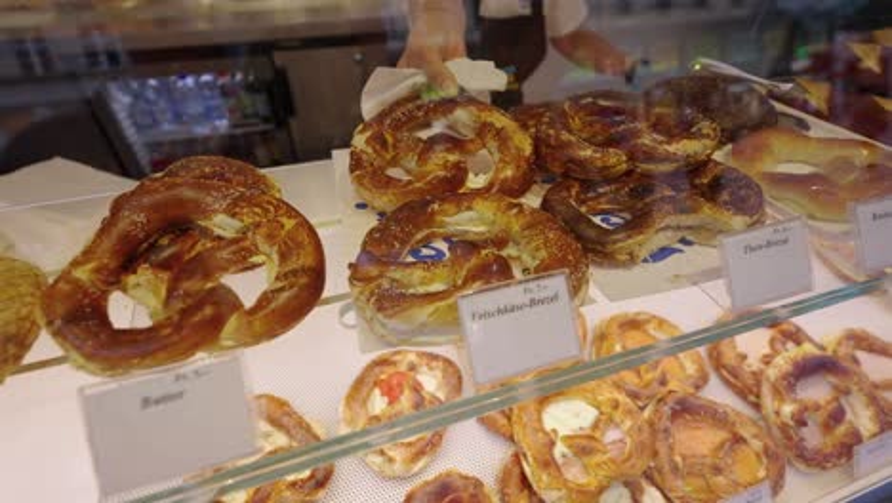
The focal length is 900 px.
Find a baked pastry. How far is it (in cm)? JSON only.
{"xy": [183, 273], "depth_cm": 57.7}
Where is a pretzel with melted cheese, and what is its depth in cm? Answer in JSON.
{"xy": [467, 263], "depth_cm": 60.1}
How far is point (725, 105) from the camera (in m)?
0.841
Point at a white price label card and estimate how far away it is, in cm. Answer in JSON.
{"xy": [168, 423], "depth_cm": 46.4}
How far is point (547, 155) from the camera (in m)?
0.743
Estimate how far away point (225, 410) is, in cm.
47.3
